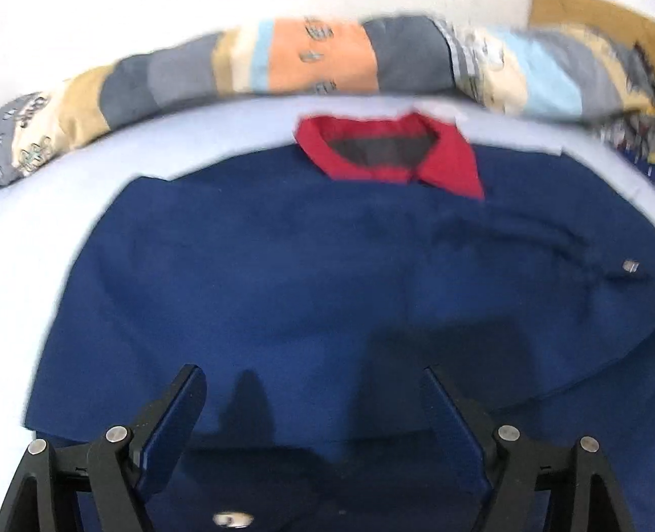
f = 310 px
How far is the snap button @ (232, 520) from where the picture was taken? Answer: I'd say 9.1 cm.
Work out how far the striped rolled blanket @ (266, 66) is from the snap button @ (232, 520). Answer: Roughly 51.6 cm in a straight line.
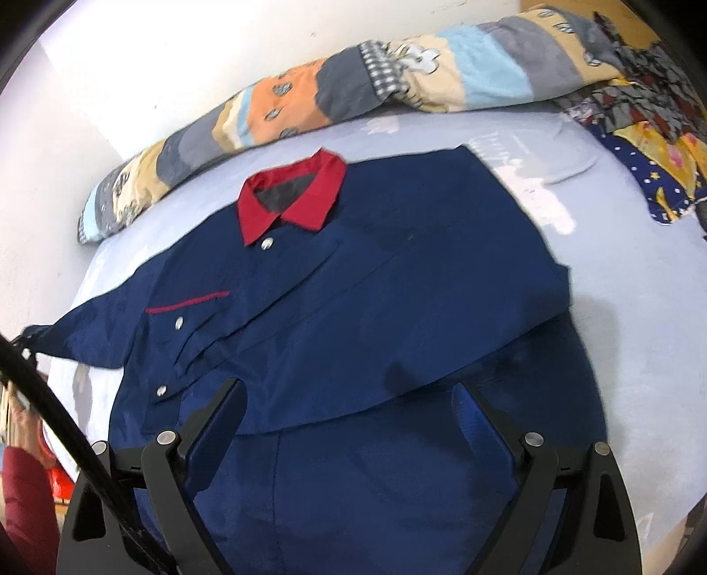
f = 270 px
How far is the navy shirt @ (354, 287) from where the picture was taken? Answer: I'd say 24.4 cm.
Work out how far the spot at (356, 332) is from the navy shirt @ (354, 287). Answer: Roughly 4.3 cm in a straight line.
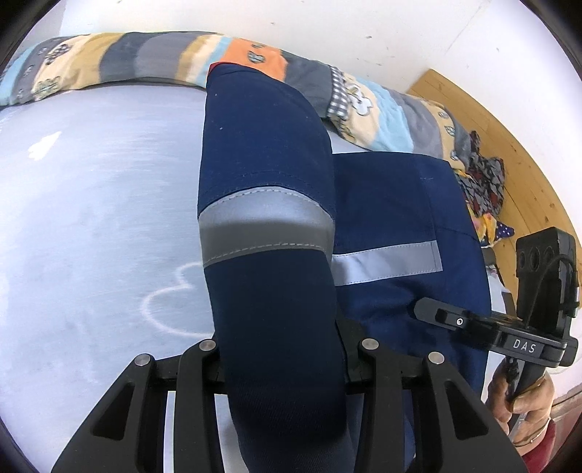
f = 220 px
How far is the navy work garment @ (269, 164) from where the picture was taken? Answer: I'd say 10.2 cm.
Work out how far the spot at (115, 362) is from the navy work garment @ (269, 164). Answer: Roughly 20.6 cm in a straight line.
